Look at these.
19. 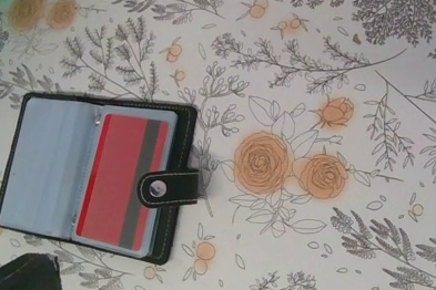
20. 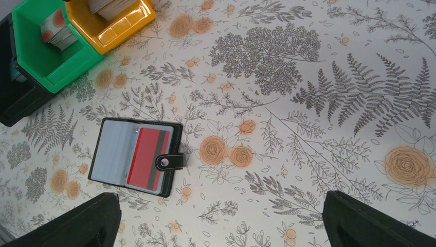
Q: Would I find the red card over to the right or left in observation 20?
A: left
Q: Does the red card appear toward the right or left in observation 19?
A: left
